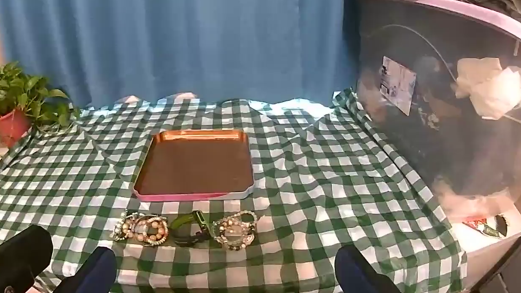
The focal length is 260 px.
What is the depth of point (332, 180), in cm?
52.9
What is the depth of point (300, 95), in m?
0.79
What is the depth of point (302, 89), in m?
0.78
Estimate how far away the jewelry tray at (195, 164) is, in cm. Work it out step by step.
True span ≈ 26.0 cm
Opposite edges: (141, 166), (251, 164)
Span in pixels = √((251 - 141)² + (166 - 164)²) = 110 px
Distance = focal length · true span / span in pixels = 260 · 26.0 / 110 = 61.5 cm
